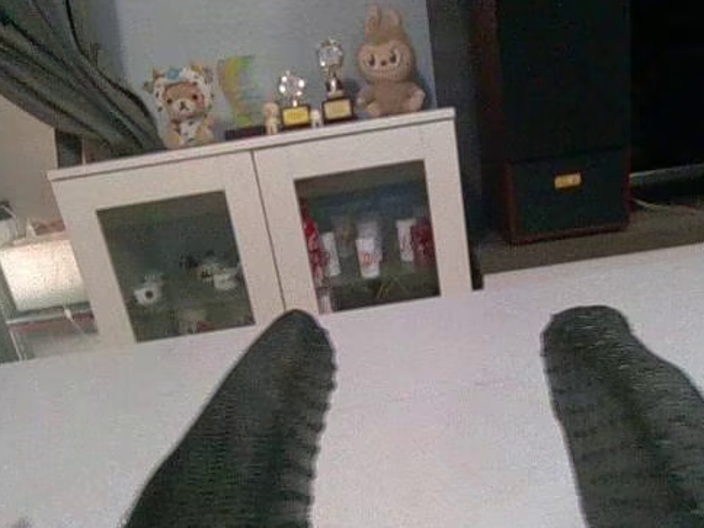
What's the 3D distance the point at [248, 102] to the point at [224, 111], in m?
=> 0.051 m
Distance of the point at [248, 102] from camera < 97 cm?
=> no
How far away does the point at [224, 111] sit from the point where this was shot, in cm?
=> 123.9 cm
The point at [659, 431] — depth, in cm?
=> 6.2 cm
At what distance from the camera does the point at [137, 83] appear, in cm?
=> 126.0 cm
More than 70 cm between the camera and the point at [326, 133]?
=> yes
